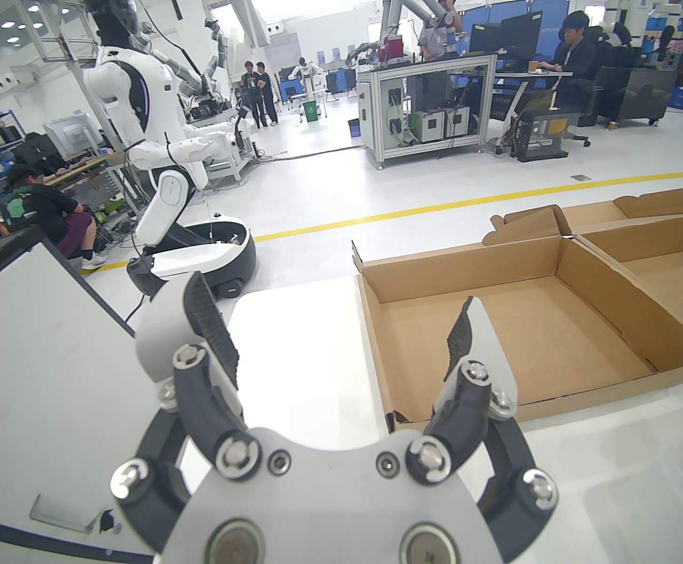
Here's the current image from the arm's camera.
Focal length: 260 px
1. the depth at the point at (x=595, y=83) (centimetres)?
The depth is 217.2cm.
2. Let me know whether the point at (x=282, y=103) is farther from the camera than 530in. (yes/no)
No
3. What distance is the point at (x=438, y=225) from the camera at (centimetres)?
That's 185.5cm.
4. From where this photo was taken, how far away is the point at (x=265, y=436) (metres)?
Close to 0.065m.
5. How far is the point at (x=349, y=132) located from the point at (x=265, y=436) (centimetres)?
Just about 508.1cm.
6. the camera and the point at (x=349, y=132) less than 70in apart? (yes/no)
No
